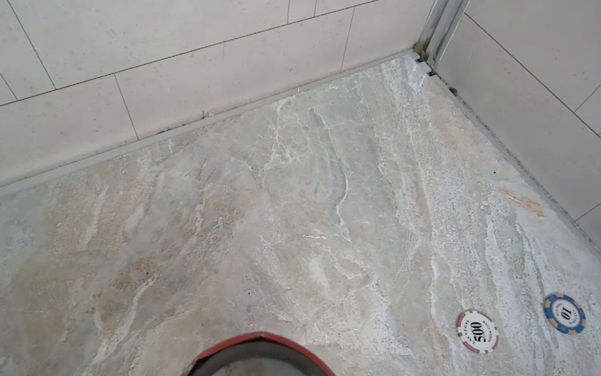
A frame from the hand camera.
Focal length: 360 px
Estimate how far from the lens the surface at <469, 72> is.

55.1 cm

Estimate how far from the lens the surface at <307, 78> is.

52.2 cm

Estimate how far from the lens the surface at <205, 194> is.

39.5 cm

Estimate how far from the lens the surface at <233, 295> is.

33.6 cm

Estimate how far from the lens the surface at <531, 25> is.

46.9 cm

